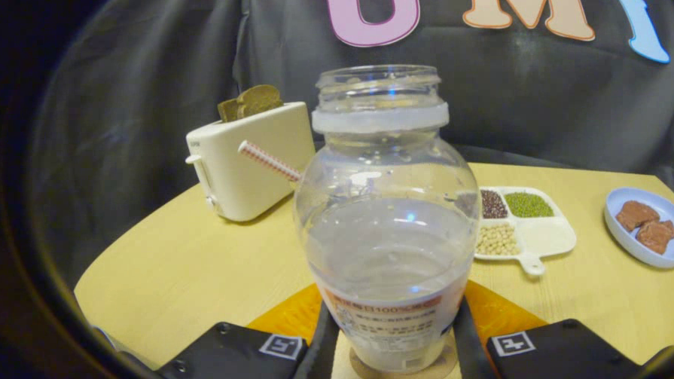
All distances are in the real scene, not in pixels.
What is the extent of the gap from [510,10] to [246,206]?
2.240ft

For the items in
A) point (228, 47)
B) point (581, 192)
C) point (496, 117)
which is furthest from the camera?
point (228, 47)

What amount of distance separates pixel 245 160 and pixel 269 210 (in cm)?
10.3

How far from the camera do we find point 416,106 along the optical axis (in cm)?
6.5

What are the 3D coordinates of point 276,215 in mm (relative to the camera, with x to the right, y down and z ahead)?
(-97, 47, 385)

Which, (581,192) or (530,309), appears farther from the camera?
(581,192)

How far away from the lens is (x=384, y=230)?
68mm

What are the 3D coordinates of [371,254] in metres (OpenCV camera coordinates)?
(0.009, 0.022, 0.069)

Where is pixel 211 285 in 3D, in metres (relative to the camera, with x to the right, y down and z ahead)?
(-0.165, 0.134, 0.258)

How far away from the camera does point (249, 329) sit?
8.2 cm

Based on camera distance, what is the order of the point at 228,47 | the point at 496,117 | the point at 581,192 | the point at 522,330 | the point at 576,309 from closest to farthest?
the point at 522,330 → the point at 576,309 → the point at 581,192 → the point at 496,117 → the point at 228,47

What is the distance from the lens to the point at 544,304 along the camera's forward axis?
135 millimetres

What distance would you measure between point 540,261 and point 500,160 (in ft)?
1.32

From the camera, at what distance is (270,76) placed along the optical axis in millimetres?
761

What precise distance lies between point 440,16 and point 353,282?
613 mm

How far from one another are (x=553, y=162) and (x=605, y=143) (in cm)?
15.9

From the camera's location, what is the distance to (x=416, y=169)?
7.0 centimetres

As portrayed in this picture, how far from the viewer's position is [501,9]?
29.8 centimetres

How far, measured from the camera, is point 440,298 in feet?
0.23

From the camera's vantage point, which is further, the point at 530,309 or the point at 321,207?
the point at 530,309

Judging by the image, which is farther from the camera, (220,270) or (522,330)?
(220,270)

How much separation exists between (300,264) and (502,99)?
1.769ft

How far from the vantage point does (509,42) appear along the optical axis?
1.111 ft
